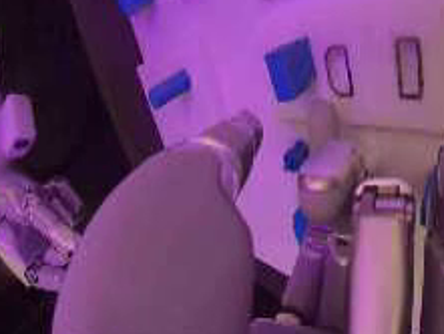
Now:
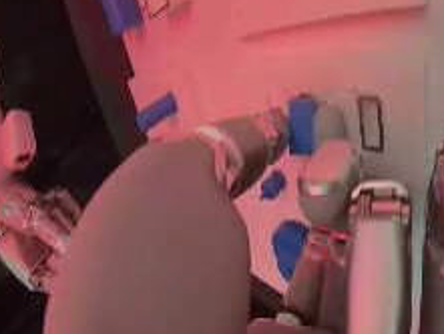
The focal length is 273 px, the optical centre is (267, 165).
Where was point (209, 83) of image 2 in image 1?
[227, 51]
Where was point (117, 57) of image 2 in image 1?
[125, 41]
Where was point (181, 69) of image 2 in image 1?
[196, 41]
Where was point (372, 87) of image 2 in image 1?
[410, 27]
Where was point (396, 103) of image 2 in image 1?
[436, 43]
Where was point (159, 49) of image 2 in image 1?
[172, 24]
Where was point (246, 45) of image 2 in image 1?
[269, 2]
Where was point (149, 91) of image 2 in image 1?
[161, 68]
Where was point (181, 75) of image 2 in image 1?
[196, 47]
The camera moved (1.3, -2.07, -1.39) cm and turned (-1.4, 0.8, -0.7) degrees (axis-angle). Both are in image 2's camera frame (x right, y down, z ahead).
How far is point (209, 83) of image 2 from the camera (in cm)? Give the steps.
In image 1: (227, 51)
Lens distortion: too large to triangulate
Depth ~ 19.9 cm
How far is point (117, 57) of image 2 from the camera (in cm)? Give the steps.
In image 1: (125, 41)
Lens distortion: too large to triangulate
Depth ~ 32.1 cm
